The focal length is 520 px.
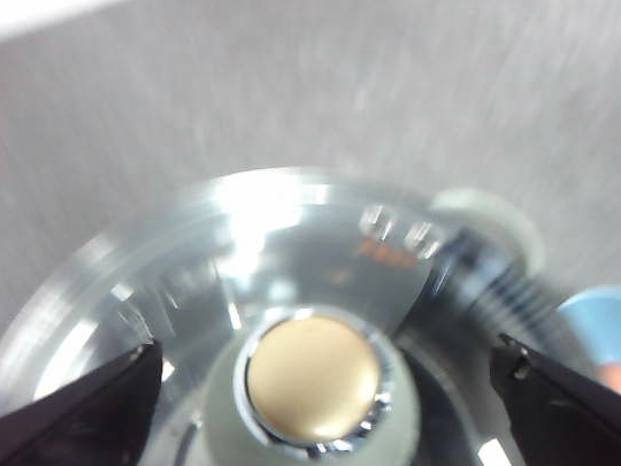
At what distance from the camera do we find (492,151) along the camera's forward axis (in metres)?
0.483

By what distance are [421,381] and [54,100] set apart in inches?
16.80

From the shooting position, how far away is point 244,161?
0.467m

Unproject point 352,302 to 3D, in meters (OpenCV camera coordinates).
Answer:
(0.023, 0.037, 0.279)

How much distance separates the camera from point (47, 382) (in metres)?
0.213

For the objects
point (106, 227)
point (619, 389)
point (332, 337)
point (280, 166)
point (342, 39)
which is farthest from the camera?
point (342, 39)

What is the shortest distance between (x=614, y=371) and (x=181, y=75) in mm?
457

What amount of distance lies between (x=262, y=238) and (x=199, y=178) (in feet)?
0.691

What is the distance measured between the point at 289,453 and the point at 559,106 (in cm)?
48.6

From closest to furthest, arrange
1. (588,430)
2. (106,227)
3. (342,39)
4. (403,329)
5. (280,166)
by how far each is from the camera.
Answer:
1. (588,430)
2. (403,329)
3. (106,227)
4. (280,166)
5. (342,39)

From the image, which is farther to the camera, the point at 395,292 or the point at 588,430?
the point at 395,292

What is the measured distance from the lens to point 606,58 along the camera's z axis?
56.8 centimetres

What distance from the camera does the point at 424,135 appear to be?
0.493 metres

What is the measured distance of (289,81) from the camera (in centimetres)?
53.3

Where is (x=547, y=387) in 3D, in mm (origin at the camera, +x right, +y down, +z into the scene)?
(48, 31, 103)

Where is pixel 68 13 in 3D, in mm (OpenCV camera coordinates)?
(-260, -237, 583)

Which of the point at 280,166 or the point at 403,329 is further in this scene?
the point at 280,166

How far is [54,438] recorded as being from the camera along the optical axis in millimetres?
87

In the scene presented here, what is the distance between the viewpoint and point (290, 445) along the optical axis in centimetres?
15.2

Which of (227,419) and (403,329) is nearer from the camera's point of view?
(227,419)

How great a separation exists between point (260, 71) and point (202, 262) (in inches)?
13.38

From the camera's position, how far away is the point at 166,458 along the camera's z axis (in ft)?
0.903

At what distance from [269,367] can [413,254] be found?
0.127 m
